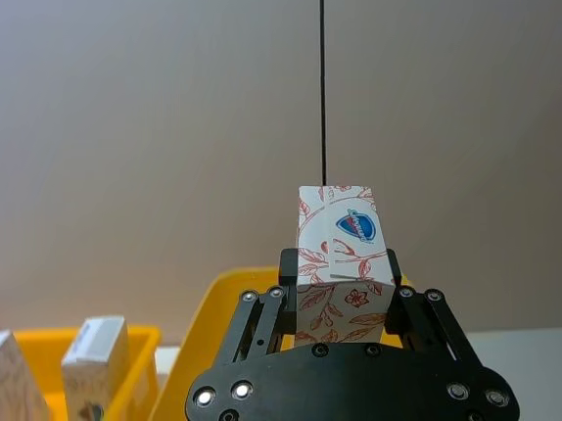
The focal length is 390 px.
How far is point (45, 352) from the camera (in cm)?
38.9
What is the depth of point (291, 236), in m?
0.448
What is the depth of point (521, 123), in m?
0.418
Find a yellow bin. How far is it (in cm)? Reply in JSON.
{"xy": [44, 348], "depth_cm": 38.7}
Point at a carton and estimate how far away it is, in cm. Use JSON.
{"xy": [345, 284], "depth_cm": 13.9}
